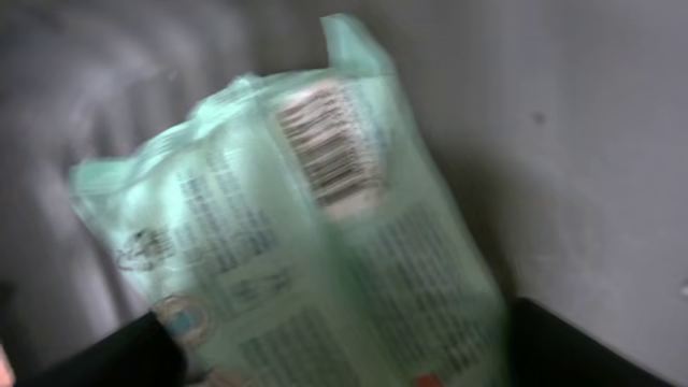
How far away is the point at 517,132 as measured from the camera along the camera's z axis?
0.300ft

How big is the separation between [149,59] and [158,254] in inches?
2.23

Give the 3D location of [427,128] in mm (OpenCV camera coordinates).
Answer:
(22, -18, 93)

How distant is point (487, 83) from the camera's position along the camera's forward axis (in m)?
0.09

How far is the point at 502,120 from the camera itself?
0.300 feet

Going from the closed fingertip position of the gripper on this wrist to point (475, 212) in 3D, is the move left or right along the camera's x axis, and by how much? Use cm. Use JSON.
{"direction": "right", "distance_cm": 3.6}

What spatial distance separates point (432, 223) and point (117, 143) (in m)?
0.09

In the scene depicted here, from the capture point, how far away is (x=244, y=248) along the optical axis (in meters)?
0.07

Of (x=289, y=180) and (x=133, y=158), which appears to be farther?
(x=133, y=158)

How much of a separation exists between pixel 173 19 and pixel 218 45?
1.3 centimetres

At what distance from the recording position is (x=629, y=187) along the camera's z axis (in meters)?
0.09

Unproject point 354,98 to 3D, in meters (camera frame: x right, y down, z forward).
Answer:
(0.002, -0.021, 0.075)

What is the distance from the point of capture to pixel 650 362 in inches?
3.83

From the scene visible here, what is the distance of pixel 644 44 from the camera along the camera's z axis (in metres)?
0.09

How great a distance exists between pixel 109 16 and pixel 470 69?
0.309 ft

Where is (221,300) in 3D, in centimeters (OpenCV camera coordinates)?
(-2.5, 2.1, 7.0)

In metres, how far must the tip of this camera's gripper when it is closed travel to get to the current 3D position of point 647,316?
0.08

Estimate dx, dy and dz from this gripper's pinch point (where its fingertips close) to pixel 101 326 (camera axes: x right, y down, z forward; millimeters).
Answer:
(-76, 8, 14)

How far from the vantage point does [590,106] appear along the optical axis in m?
0.09

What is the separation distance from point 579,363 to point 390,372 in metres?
0.04

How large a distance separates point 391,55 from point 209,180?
0.06 meters

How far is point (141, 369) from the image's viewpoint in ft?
0.24

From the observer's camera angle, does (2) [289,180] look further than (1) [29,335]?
No

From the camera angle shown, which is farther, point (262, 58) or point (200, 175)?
point (262, 58)
